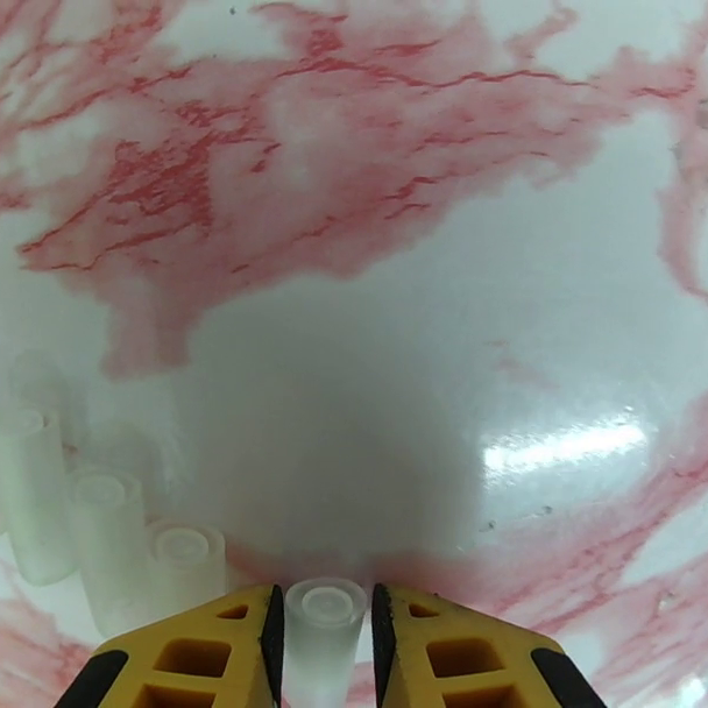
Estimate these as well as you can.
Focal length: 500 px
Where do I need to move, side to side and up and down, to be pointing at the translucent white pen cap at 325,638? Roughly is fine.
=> I'd say 3 millimetres to the left and 4 millimetres down.
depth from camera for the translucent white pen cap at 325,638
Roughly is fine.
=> Roughly 86 millimetres.
